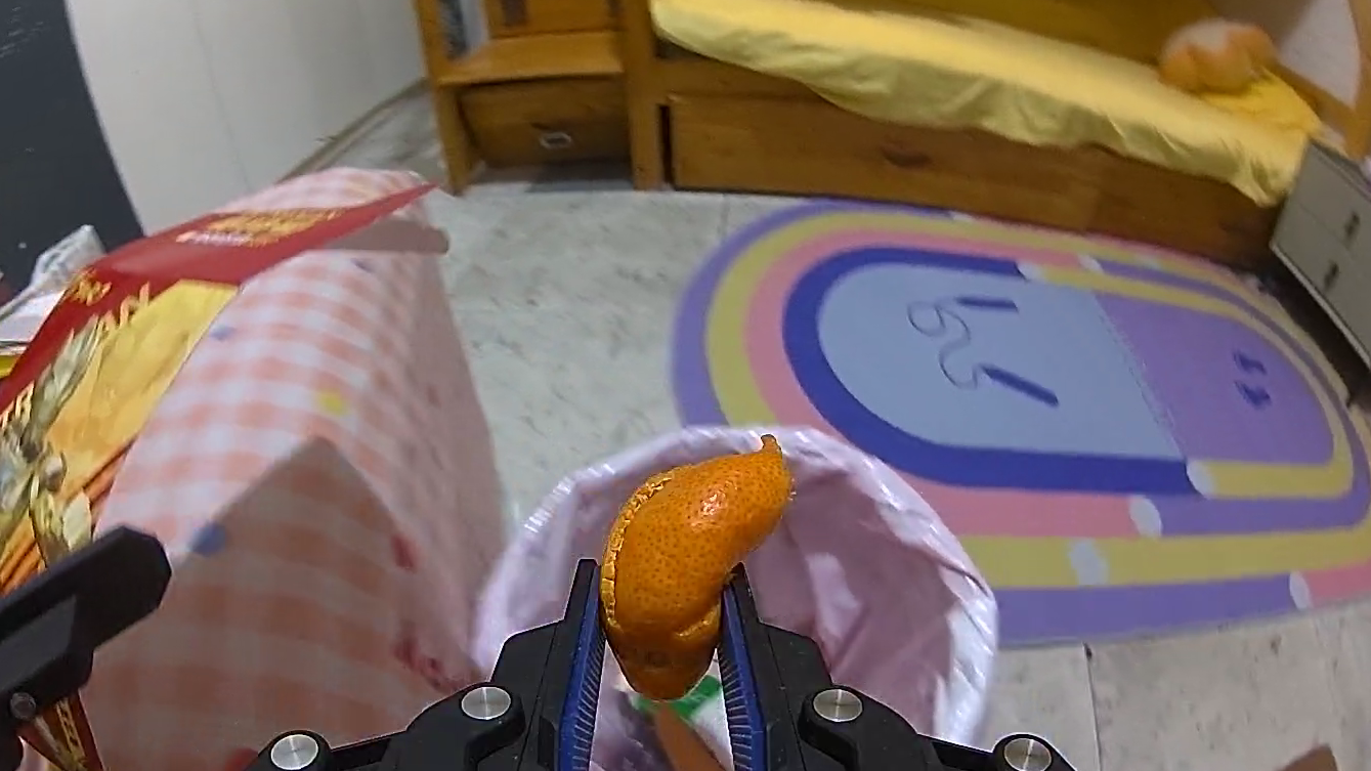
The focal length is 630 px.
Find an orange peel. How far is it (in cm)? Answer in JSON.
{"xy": [683, 553], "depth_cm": 10.6}
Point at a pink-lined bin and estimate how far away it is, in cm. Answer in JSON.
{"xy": [938, 653], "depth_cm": 30.3}
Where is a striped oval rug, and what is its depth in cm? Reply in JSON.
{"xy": [1041, 410], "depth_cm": 77.0}
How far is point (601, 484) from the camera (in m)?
0.37
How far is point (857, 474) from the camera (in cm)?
36.2
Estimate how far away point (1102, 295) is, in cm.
95.5
